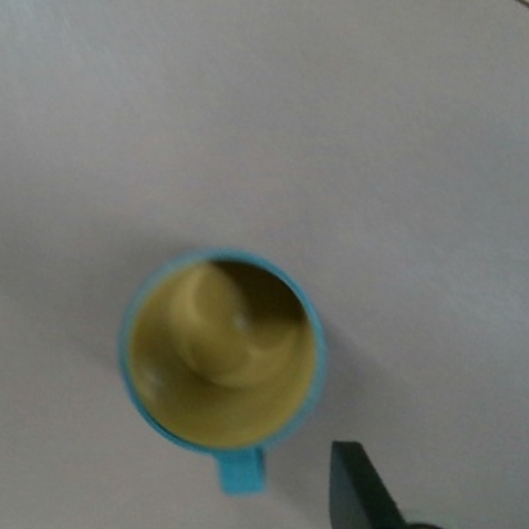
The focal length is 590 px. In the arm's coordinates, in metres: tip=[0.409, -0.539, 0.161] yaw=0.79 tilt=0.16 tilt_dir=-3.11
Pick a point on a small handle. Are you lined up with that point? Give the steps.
Small handle: pixel (242, 467)
Going straight down, the gripper lands at: (216, 370)
Offset right in the picture ≈ 0.018 m
Offset up in the picture ≈ -0.026 m
Picture right, in the arm's axes = (cos(yaw), sin(yaw)) = (cos(0.79), sin(0.79)) = (0.704, 0.710)
Picture up, in the arm's axes = (-sin(yaw), cos(yaw)) = (-0.710, 0.704)
Move = offset right × picture right + offset up × picture up = 0.018 × (0.704, 0.710) + (-0.026) × (-0.710, 0.704) = (0.031, -0.006) m
Target = tip + move = (0.409, -0.539) + (0.031, -0.006) = (0.440, -0.545) m
Length of the move = √(0.031² + (-0.006)²) = 0.032 m
Lined up (within 0.02 m)? 0.032 ≥ 0.02, so no
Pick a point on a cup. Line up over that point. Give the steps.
Cup: pixel (220, 341)
Going straight down, the gripper lands at: (216, 370)
Offset right in the picture ≈ 0.003 m
Offset up in the picture ≈ 0.016 m
Picture right, in the arm's axes = (cos(yaw), sin(yaw)) = (cos(0.79), sin(0.79)) = (0.704, 0.710)
Picture up, in the arm's axes = (-sin(yaw), cos(yaw)) = (-0.710, 0.704)
Move = offset right × picture right + offset up × picture up = 0.003 × (0.704, 0.710) + 0.016 × (-0.710, 0.704) = (-0.009, 0.013) m
Target = tip + move = (0.409, -0.539) + (-0.009, 0.013) = (0.400, -0.526) m
Length of the move = √((-0.009)² + 0.013²) = 0.016 m
Lined up before the move (within 0.02 m)? 0.016 < 0.02, so yes
